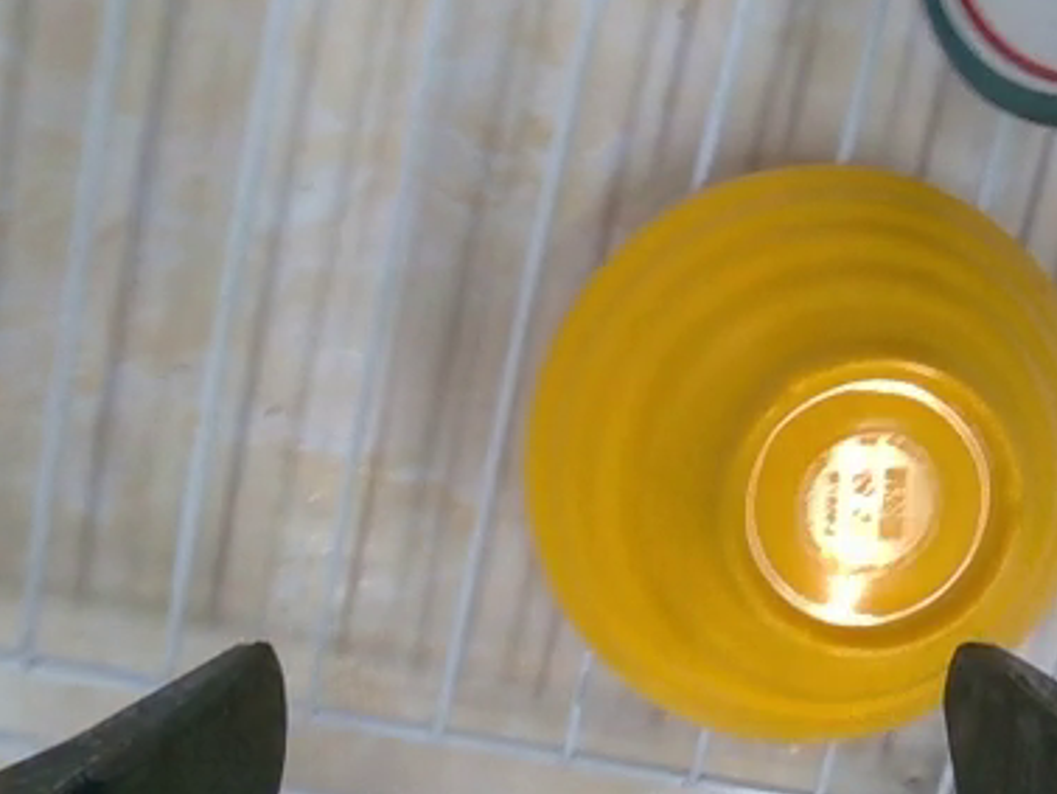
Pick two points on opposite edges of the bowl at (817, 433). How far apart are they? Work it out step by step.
Physical size: about 12.0 cm
Edges: (581, 630), (1040, 270)
Size in pixels = sqrt((1040 - 581)^2 + (630 - 270)^2) = 583 px
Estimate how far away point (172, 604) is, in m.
0.285
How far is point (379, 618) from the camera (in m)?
0.290
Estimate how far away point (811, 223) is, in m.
0.238
